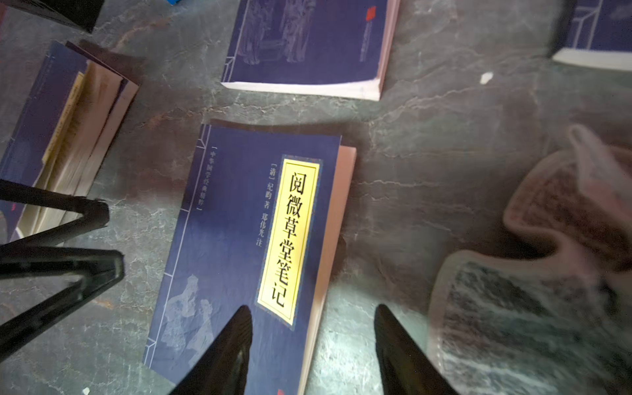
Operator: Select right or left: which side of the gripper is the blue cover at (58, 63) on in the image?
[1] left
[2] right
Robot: [1]
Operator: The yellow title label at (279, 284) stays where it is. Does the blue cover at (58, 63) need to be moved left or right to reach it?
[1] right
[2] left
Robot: [1]
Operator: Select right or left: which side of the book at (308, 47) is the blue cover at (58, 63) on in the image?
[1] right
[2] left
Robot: [2]
